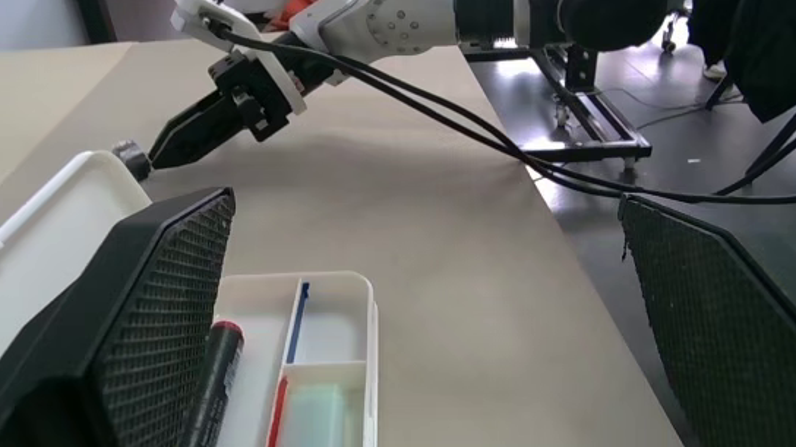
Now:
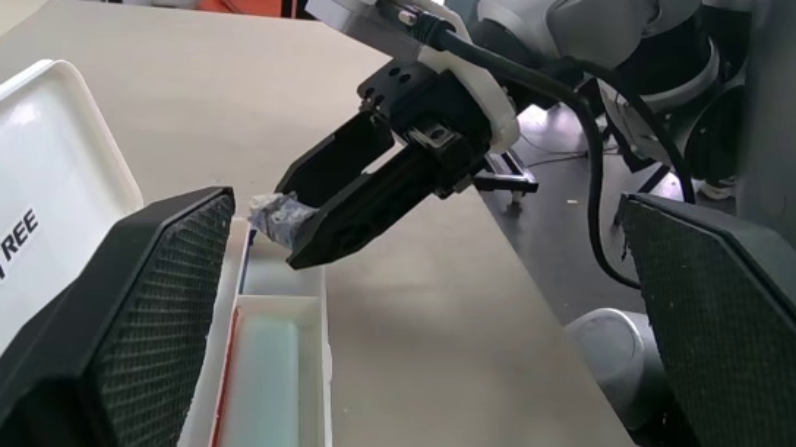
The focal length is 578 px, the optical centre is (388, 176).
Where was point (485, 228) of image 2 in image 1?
[558, 247]
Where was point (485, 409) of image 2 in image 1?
out of view
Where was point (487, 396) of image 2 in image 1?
out of view
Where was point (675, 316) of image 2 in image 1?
on the gripper
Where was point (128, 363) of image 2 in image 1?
on the gripper
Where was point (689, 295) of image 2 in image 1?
on the gripper
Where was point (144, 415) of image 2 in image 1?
on the gripper
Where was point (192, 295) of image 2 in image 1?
on the gripper
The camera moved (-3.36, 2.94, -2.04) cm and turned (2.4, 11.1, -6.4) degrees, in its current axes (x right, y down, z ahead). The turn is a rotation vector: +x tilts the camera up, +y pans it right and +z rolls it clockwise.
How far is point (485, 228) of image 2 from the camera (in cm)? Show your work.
Same point in image 1: (558, 247)
Lens distortion: small
Without the rotation = (558, 247) rotated by (-2.4, -11.1, 6.4) degrees = (433, 281)
Shift in y = 281 − 228 = 53 px
Pixels from centre = 281 − 176 = 105 px
Depth = (focal length × move down − pixels from centre × move ahead) ÷ shift = (578 × 2.94 − 105 × (-2.04)) ÷ 53 = (1699.32 − (-214.2)) ÷ 53 = 1913.52 ÷ 53 = 36.1 cm
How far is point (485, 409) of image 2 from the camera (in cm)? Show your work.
Same point in image 1: out of view, so can't triangulate
Estimated depth ≈ 23.2 cm
